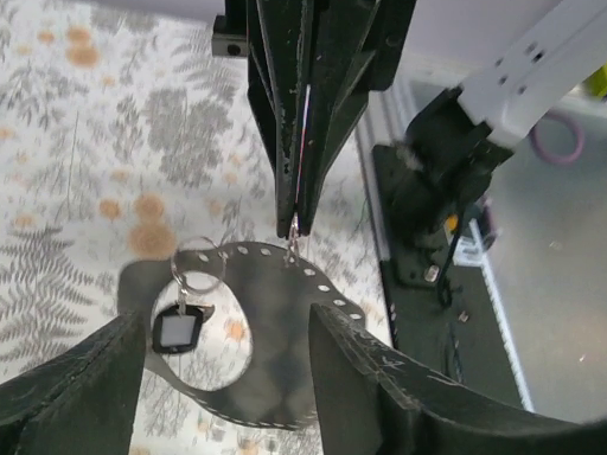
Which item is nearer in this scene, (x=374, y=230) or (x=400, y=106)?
(x=374, y=230)

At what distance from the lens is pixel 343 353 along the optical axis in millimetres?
105

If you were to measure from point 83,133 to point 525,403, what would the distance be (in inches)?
20.53

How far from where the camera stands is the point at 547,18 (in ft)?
1.47

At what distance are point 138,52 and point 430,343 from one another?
48.7 cm

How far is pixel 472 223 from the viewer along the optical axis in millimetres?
631

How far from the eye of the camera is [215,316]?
45.2 cm

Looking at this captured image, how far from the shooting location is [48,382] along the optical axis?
8.1cm

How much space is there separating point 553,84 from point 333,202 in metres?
0.23

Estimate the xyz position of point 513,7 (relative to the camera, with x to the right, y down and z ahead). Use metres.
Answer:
(0.289, -0.306, 0.770)

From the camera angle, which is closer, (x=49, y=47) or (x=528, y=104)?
(x=528, y=104)

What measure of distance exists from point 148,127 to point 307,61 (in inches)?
17.30

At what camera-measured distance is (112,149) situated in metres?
0.53

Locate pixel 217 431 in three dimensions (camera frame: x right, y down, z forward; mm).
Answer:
(-69, 164, 395)

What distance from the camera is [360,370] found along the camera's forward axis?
0.310 feet

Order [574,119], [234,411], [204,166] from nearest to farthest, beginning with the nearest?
[234,411] < [204,166] < [574,119]

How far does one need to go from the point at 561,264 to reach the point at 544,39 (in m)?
0.29

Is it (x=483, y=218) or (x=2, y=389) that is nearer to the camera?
(x=2, y=389)

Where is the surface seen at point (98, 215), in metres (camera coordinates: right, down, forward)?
(-0.200, -0.012, 0.477)

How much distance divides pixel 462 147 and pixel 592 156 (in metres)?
0.41

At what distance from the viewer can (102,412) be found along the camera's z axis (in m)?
0.09

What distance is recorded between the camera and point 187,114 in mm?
595

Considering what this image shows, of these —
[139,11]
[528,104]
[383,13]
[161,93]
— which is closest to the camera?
[383,13]
